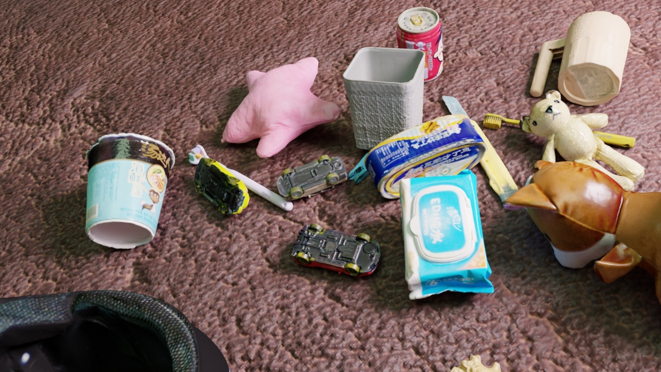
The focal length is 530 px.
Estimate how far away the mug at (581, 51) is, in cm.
73.9
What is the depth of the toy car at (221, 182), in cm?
70.5
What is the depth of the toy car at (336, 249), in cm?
61.9
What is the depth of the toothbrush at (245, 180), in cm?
72.2
